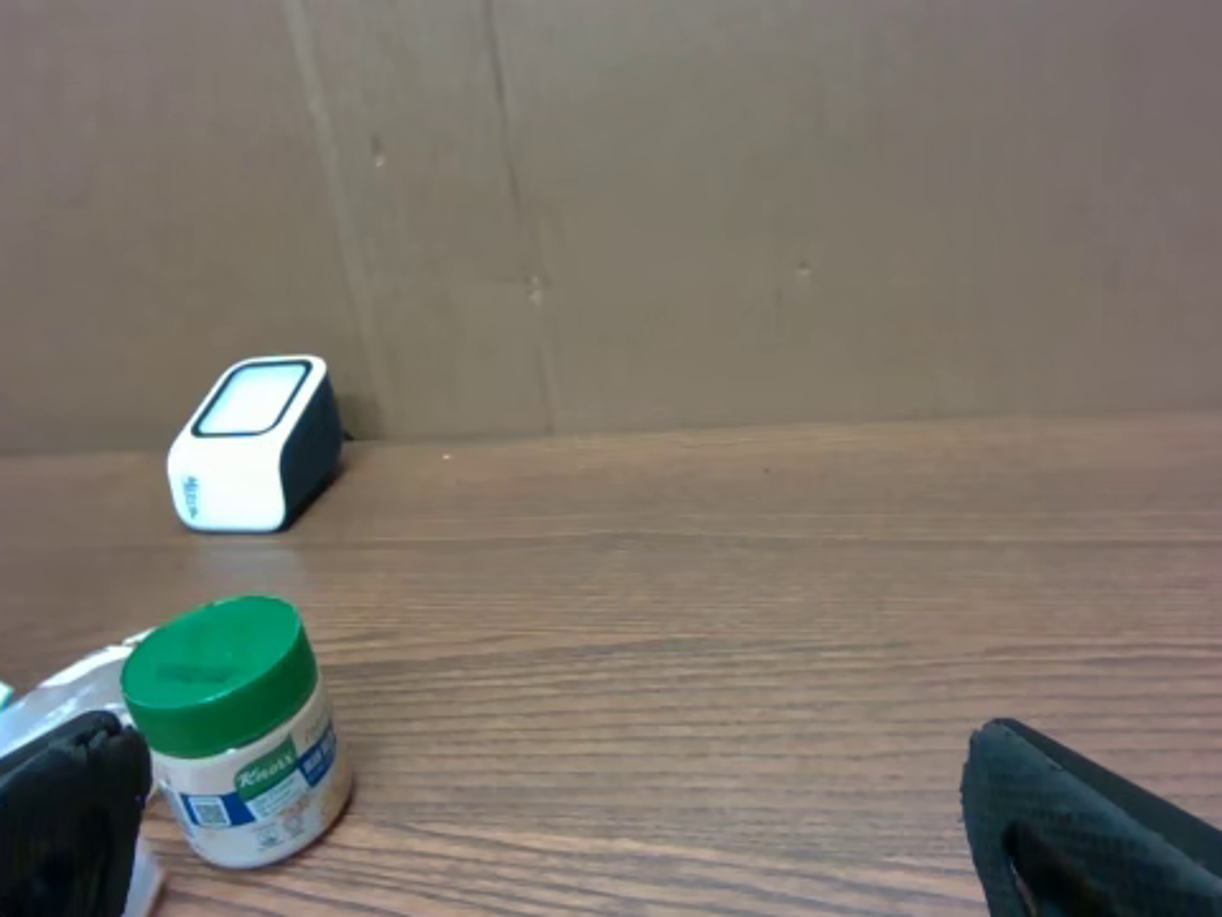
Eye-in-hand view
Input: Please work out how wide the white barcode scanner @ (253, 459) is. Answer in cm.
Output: Best guess: 11.5 cm.
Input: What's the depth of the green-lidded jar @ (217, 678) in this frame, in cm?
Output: It's about 29.0 cm away.
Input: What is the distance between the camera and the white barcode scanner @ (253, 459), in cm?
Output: I'd say 55.6 cm.
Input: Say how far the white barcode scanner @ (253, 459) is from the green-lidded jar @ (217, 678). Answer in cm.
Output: I'd say 29.1 cm.
